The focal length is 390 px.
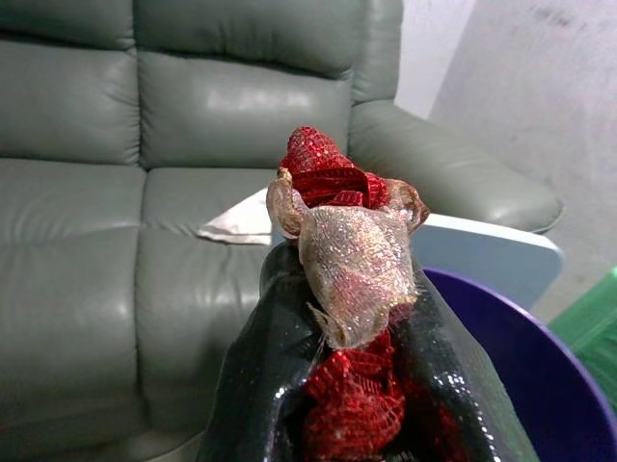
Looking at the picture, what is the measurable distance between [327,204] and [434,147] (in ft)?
2.843

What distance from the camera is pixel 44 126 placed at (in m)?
0.798

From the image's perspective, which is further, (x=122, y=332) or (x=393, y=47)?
(x=393, y=47)

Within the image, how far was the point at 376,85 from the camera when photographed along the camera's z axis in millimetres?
1062

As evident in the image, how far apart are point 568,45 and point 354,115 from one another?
595 mm

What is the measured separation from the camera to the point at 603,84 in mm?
952

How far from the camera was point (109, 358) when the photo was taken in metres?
0.510

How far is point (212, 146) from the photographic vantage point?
0.878m

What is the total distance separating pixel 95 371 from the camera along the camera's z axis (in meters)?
0.508

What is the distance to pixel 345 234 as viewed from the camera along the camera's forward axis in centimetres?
6.2

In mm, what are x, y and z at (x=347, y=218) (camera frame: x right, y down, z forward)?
(6, -2, 65)

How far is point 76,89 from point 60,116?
0.066 m

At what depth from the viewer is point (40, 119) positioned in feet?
2.612

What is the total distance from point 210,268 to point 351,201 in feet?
1.836

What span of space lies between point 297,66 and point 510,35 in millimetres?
719

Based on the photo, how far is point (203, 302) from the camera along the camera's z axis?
55.8cm

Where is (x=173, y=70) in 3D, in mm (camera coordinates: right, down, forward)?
(-306, -355, 852)

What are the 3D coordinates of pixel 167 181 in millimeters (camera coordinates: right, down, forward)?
(-304, -106, 817)

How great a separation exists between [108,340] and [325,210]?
21.13 inches

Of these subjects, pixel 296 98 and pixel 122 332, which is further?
pixel 296 98

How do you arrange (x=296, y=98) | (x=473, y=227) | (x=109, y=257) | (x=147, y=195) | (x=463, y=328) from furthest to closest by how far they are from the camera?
(x=296, y=98) > (x=147, y=195) > (x=109, y=257) > (x=473, y=227) > (x=463, y=328)

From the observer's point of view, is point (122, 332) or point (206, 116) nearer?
point (122, 332)

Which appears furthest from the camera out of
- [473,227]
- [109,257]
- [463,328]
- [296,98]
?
[296,98]
